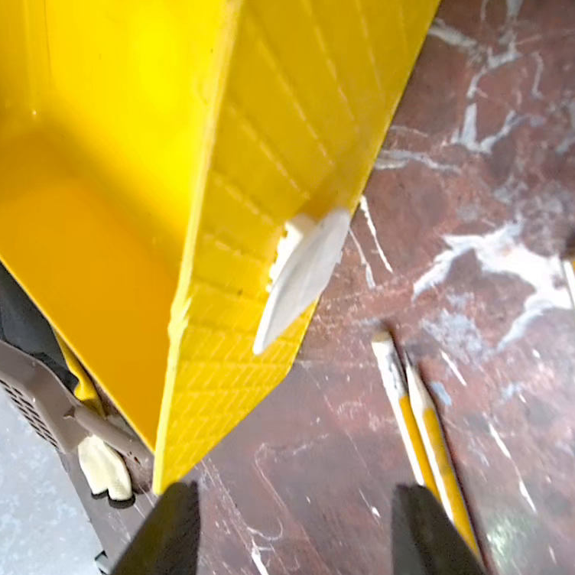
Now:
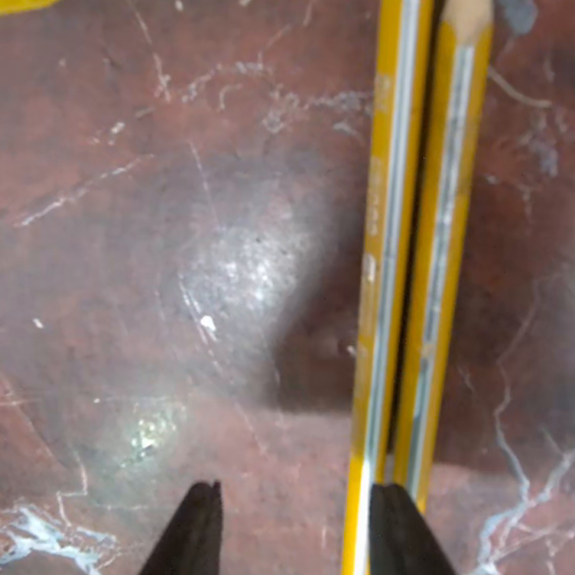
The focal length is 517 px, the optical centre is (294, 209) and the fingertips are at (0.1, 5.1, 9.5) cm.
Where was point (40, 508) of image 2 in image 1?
out of view
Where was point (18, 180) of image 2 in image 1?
[288, 434]
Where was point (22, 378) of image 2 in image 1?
[308, 527]
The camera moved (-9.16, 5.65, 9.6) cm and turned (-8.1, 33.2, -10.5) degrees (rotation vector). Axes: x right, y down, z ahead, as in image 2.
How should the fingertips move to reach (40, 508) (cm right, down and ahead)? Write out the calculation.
Same point in image 1: out of view, so can't triangulate
Estimated depth ≈ 15.0 cm
Right of the camera ≈ -7.4 cm
Down from the camera ≈ 8.1 cm
From the fingertips = (right, down, depth) - fingertips = (-7.4, 8.1, 15.0) - (0.1, 5.1, 9.5) = (-7.5, 3.0, 5.5) cm
Between the fingers? no
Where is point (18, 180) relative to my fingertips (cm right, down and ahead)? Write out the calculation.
Same point in image 1: (288, 434)
Lens distortion: small, but non-square pixels can throw off triangulation
Estimated depth ≈ 10.8 cm
Right of the camera = (x - centre x) · depth / focal length = (18 - 294) · 10.8 / 517 = -5.8 cm
Down from the camera = (y - centre y) · depth / focal length = (180 - 209) · 10.8 / 517 = -0.6 cm
From the fingertips = (right, down, depth) - fingertips = (-5.8, -0.6, 10.8) - (0.1, 5.1, 9.5) = (-5.9, -5.7, 1.3) cm
Between the fingers? no
